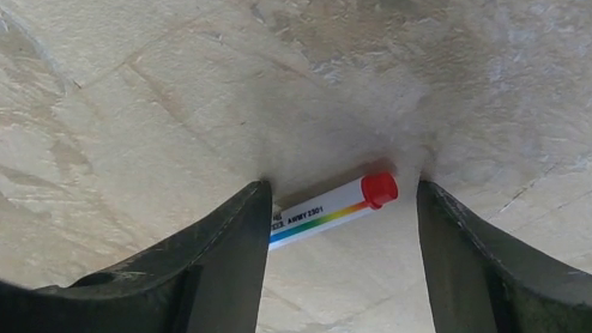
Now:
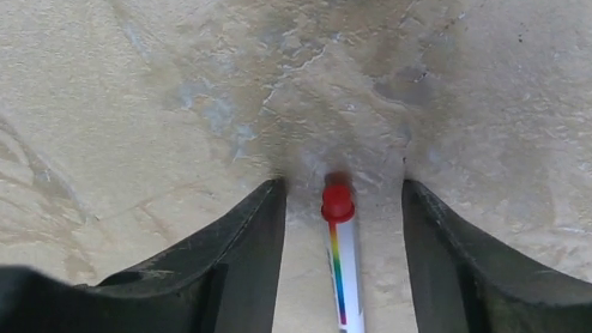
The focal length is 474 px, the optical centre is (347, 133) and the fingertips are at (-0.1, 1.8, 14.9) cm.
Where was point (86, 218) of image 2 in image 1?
[65, 86]
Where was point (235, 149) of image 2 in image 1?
out of view
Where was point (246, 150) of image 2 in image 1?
out of view
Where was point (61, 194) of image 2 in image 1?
[27, 51]
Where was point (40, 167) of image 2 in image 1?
out of view
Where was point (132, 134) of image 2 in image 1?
out of view
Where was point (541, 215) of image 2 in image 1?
out of view
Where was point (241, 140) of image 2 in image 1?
out of view
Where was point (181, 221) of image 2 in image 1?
[183, 81]
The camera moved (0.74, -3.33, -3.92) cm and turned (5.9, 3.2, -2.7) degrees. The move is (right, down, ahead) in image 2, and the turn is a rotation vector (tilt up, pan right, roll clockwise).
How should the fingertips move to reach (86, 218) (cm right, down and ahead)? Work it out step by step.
Match in image 1: (65, 86)
Lens distortion: small
Without the rotation = (65, 86) rotated by (-5.9, -3.2, 2.7) degrees = (31, 120)
Parallax in y = 120 − 218 = -98 px
Pixels from centre = 120 − 133 = -13 px
Depth = (focal length × move down − pixels from centre × move ahead) ÷ parallax = (474 × (-3.33) − (-13) × (-3.92)) ÷ (-98) = (-1578.42 − 50.96) ÷ (-98) = -1629.38 ÷ (-98) = 16.6 cm
Right of the camera = (x − centre x) × depth ÷ focal length = (86 − 347) × 16.6 ÷ 474 = -9.1 cm
Down from the camera = (y − centre y) × depth ÷ focal length = (218 − 133) × 16.6 ÷ 474 = 3.0 cm
From the fingertips = (right, down, depth) − fingertips = (-9.1, 3.0, 16.6) − (-0.1, 1.8, 14.9) = (-9.0, 1.2, 1.7) cm
Would the fingertips close on that exact spot? no
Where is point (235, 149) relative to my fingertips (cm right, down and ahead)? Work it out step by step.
Match in image 1: out of view, so can't triangulate
Depth by eye ≈ 14.2 cm
Right of the camera = (x − centre x) × depth ÷ focal length = (235 − 347) × 14.2 ÷ 474 = -3.4 cm
Down from the camera = (y − centre y) × depth ÷ focal length = (149 − 133) × 14.2 ÷ 474 = 0.5 cm
From the fingertips = (right, down, depth) − fingertips = (-3.4, 0.5, 14.2) − (-0.1, 1.8, 14.9) = (-3.3, -1.3, -0.7) cm
Would the fingertips close on that exact spot? maybe
